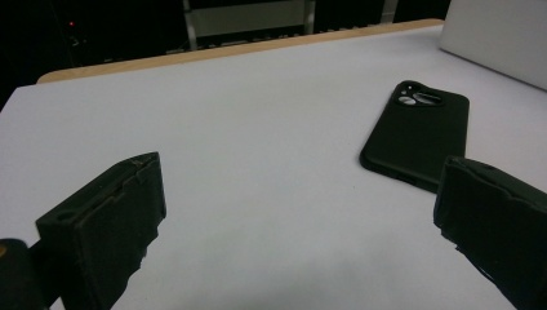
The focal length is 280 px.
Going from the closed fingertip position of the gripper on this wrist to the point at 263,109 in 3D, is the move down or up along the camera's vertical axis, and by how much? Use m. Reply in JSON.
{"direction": "up", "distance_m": 0.057}

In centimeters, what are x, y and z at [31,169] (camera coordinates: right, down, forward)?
(-20.0, 1.2, 22.9)

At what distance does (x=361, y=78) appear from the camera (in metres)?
0.361

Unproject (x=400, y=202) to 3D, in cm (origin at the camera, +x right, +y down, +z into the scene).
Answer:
(9.3, 3.4, 20.4)

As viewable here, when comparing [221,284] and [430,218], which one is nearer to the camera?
[221,284]

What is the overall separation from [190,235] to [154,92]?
21.5 cm

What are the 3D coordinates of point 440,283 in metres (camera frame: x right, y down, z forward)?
(0.095, 0.073, 0.159)

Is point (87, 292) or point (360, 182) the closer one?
point (87, 292)

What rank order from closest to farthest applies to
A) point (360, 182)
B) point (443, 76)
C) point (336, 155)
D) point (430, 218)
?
point (430, 218), point (360, 182), point (336, 155), point (443, 76)

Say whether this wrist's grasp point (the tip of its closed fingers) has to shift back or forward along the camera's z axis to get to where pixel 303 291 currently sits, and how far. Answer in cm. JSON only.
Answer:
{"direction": "forward", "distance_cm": 4.2}

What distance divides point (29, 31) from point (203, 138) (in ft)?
4.164

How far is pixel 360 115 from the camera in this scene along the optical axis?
29.3cm

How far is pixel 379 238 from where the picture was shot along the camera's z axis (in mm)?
181

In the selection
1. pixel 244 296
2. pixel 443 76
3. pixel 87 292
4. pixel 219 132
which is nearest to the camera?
pixel 87 292

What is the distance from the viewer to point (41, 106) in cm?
30.6

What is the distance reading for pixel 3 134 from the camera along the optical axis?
0.265 meters

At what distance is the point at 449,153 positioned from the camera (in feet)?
0.759

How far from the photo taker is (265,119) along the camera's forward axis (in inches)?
11.30

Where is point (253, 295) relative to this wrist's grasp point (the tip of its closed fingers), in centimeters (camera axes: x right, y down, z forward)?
(-2.1, 7.0, 4.0)

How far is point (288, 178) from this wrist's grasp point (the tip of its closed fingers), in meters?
0.110

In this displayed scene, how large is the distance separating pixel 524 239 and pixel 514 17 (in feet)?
1.333

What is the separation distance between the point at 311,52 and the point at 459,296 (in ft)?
1.198

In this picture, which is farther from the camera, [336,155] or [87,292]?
[336,155]

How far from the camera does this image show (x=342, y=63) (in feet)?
1.302

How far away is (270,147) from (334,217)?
0.292 feet

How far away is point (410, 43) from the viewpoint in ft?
1.514

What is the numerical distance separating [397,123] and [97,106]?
0.314 meters
